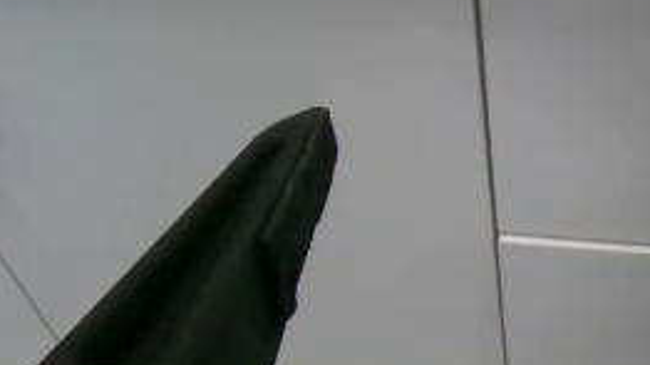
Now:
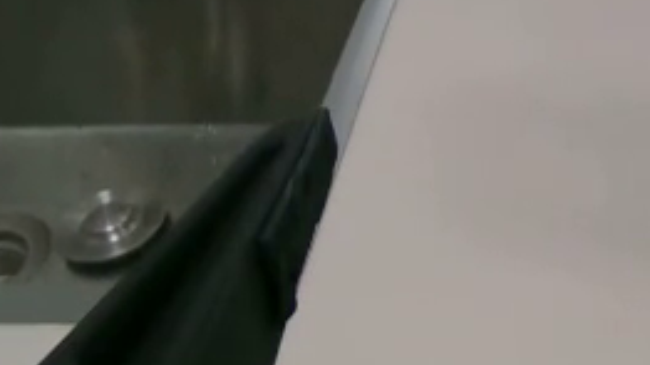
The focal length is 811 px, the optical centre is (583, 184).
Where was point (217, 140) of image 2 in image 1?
out of view
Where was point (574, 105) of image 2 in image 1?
out of view
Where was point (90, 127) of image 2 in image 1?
out of view
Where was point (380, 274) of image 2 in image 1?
out of view
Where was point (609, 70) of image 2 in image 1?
out of view
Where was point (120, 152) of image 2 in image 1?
out of view
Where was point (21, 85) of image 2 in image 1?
out of view
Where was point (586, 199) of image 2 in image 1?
out of view
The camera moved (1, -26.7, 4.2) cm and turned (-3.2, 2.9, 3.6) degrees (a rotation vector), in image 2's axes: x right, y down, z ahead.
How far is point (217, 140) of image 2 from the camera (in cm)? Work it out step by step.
Same point in image 1: out of view, so can't triangulate
Depth ≈ 71.4 cm
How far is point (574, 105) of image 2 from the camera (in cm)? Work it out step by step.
Same point in image 1: out of view, so can't triangulate
Depth ≈ 49.1 cm
